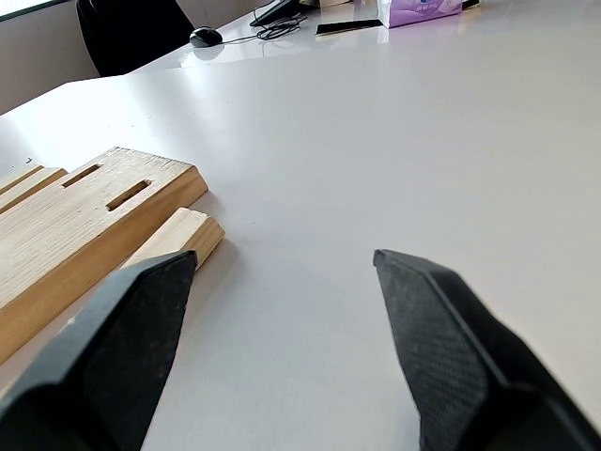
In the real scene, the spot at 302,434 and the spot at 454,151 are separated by 8.1 inches, point to point.
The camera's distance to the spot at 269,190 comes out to 8.8 inches.
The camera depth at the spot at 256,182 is 9.3 inches.
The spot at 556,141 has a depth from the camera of 7.5 inches.
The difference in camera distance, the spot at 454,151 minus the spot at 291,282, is 2.1 inches.
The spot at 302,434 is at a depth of 4.1 inches.
